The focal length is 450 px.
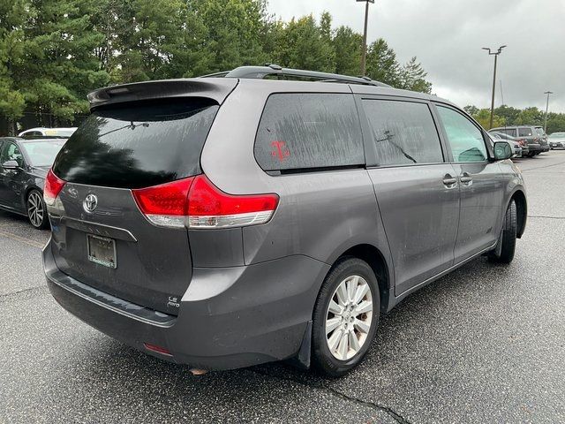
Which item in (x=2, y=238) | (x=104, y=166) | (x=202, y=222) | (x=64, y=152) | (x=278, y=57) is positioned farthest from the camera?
(x=278, y=57)

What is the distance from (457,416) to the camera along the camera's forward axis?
2.38 m

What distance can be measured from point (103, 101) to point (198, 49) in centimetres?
3317

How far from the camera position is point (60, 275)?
2.85 metres

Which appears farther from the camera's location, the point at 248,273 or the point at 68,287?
the point at 68,287

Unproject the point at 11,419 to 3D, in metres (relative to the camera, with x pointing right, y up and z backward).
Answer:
(-1.43, -1.09, -2.37)

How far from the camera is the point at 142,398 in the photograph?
256 cm

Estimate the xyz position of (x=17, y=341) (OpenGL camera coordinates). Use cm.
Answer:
(-192, -94, -326)

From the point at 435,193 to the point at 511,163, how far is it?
6.43 feet

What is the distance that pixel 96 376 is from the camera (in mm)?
2793

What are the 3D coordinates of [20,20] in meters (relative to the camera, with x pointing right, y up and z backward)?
(-12.32, 8.99, -21.17)

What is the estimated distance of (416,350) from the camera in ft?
10.2

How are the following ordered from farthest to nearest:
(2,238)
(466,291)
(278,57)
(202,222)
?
(278,57)
(2,238)
(466,291)
(202,222)

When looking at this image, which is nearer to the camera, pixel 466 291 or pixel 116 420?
pixel 116 420

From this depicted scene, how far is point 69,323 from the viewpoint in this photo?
139 inches

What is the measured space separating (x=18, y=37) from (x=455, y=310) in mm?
23445

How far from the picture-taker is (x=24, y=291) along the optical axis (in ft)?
14.2

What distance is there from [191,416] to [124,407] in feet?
1.30

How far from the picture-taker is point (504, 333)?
334 centimetres

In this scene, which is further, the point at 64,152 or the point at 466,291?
the point at 466,291

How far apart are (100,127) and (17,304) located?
2.18m

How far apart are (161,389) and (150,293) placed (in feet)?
2.39

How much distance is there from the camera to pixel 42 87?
74.7ft
